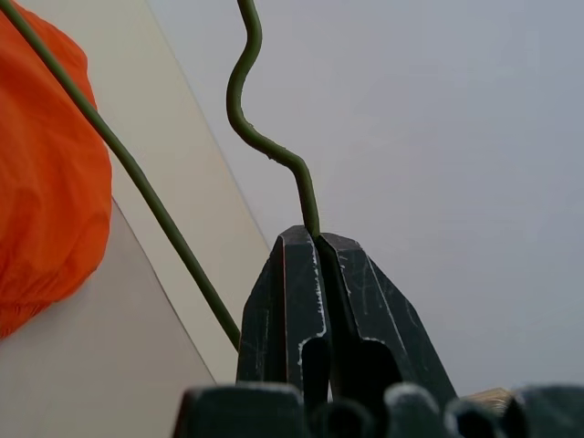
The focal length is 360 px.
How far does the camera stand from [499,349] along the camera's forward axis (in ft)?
2.051

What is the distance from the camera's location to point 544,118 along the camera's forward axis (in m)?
0.528

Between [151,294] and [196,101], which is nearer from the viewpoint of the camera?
[151,294]

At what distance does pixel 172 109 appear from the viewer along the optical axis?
1.692ft

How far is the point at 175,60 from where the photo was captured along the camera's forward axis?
1.882 feet

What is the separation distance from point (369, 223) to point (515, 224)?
9.05 inches

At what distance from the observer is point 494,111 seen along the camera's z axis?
539mm

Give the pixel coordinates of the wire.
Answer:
[234, 99]

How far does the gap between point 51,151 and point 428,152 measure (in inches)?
20.12

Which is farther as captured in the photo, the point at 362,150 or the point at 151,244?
the point at 362,150

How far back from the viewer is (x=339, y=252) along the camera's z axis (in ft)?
0.242

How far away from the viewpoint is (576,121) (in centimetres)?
52.4

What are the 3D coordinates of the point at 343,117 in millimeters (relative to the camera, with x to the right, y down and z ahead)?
(92, -164, 581)

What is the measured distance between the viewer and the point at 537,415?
0.049 metres

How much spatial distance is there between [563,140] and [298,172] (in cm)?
61.2

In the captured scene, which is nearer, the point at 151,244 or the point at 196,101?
the point at 151,244

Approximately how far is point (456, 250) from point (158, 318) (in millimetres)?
486

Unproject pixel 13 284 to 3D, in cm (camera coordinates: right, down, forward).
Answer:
(-15.0, 3.6, 19.6)
